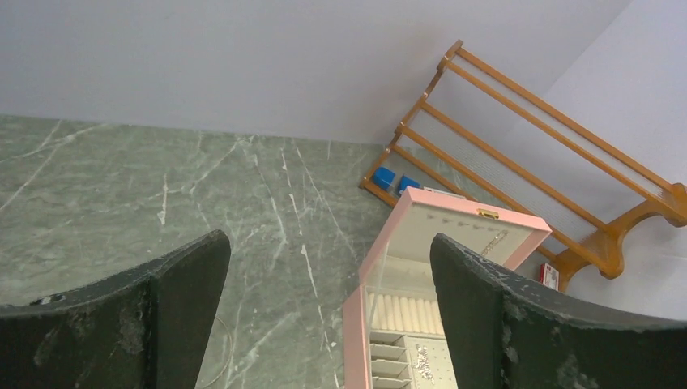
Give a pixel on any box, and its distance along the optical axis in inches.
Answer: (354, 323), 20.2 inches
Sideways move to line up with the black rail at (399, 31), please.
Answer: I can't spot any black rail.
